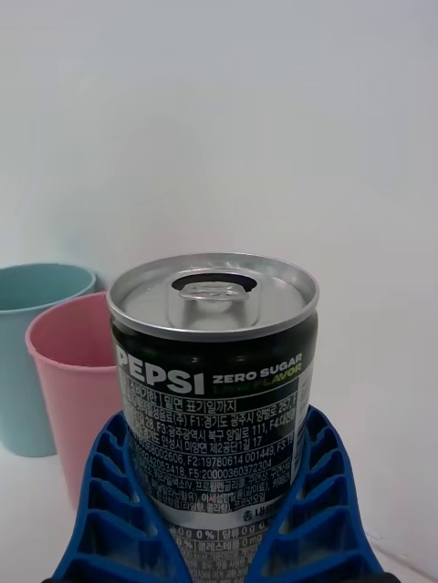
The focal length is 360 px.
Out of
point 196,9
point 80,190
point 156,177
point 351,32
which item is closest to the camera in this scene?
point 351,32

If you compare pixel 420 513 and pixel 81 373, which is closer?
pixel 81 373

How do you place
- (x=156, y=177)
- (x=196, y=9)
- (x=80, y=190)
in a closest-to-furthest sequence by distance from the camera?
(x=196, y=9)
(x=156, y=177)
(x=80, y=190)

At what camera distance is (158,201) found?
0.40m

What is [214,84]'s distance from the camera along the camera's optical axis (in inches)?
13.10

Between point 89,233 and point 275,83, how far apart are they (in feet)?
0.98

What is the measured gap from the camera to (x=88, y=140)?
43.7 centimetres

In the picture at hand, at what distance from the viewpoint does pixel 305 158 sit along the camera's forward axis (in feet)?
1.02

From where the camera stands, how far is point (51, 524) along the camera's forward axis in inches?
15.43

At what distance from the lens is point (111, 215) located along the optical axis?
449 mm

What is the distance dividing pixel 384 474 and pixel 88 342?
35.4 centimetres

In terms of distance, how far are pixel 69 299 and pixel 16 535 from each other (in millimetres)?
260

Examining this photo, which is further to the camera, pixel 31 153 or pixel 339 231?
pixel 31 153

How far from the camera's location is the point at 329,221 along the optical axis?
314 mm

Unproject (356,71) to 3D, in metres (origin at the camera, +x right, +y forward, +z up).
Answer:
(0.108, 0.272, 0.171)

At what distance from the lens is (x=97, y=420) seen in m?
0.33

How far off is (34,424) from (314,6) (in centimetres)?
52.4

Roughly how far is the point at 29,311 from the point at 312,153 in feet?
1.08

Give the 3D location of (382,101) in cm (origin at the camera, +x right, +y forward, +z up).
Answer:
(12.7, 26.9, 14.7)

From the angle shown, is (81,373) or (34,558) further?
(34,558)

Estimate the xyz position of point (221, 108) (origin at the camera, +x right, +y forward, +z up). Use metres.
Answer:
(0.006, 0.336, 0.175)

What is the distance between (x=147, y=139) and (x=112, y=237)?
13.1 centimetres

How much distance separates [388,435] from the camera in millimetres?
339
